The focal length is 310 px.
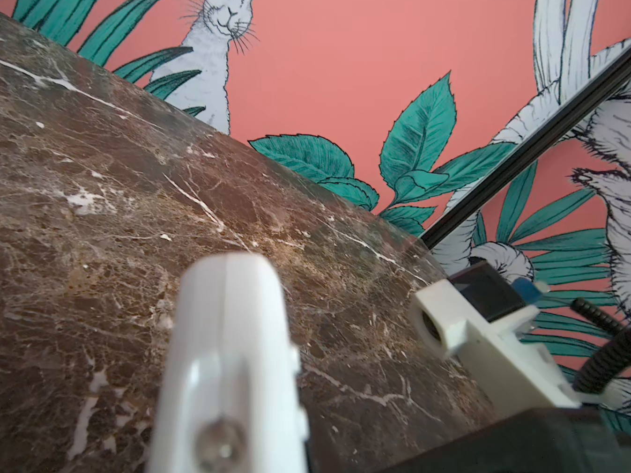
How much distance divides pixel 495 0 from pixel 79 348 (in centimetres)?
69.7

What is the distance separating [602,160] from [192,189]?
0.768m

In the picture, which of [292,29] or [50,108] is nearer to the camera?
[50,108]

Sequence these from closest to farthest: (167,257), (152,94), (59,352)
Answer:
1. (59,352)
2. (167,257)
3. (152,94)

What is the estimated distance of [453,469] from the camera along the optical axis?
0.102 m

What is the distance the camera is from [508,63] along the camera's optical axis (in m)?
0.636

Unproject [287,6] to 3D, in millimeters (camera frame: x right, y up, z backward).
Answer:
(-42, 297, -441)

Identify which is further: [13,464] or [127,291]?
[127,291]

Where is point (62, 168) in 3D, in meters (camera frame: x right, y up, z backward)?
(-0.197, 0.050, -0.219)

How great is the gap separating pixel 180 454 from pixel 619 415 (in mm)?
754

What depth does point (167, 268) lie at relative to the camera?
0.226 m

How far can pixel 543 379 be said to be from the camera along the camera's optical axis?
157mm

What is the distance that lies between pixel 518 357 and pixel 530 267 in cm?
65.5

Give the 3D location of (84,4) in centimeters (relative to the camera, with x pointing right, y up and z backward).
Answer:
(-28.0, 26.3, -34.7)

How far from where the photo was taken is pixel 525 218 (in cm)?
75.3

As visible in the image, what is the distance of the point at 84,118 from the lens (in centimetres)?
27.4

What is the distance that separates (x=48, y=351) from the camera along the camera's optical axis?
0.460ft

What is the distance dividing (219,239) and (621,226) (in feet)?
2.344

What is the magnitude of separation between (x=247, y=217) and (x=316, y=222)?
0.461 feet

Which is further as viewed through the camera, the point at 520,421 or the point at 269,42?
the point at 269,42

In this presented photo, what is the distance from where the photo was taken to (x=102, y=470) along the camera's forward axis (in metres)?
0.127

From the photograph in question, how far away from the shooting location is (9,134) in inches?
8.09

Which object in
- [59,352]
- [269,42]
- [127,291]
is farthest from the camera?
[269,42]
